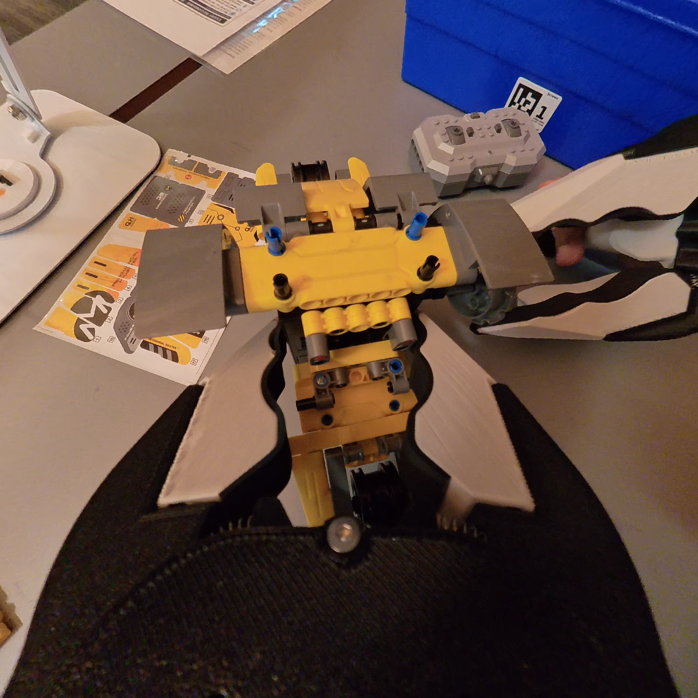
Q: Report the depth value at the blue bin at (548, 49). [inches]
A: ~9 in
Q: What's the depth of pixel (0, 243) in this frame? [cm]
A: ~23 cm
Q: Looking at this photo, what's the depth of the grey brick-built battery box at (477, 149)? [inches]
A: ~9 in
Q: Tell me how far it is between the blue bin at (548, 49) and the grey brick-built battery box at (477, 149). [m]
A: ~0.08 m
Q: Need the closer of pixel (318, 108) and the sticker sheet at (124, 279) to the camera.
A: The sticker sheet at (124, 279)
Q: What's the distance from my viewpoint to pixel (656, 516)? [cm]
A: ~19 cm
